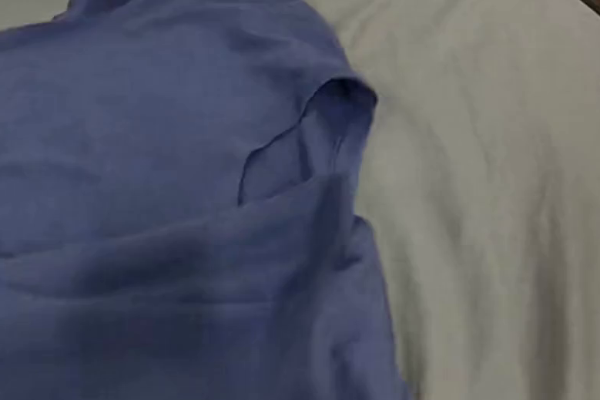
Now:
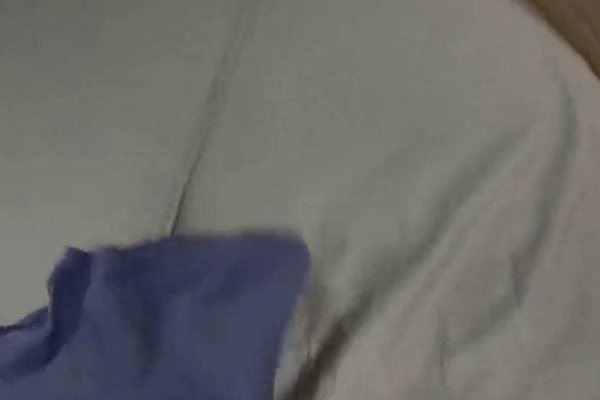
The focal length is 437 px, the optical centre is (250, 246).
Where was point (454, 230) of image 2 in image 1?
out of view
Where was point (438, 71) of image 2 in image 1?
out of view
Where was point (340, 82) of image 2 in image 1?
out of view
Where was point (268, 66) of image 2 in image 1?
out of view
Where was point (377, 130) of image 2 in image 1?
out of view
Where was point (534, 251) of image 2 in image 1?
[449, 12]
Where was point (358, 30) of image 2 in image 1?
out of view
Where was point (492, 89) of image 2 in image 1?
out of view
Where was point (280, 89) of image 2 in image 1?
out of view
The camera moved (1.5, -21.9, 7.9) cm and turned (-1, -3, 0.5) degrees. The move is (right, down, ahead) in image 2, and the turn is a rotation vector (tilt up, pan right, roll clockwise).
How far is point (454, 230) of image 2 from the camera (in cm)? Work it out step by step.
In image 1: out of view, so can't triangulate
Depth ≈ 25.2 cm
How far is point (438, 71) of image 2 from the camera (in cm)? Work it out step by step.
In image 1: out of view, so can't triangulate
Depth ≈ 33.3 cm
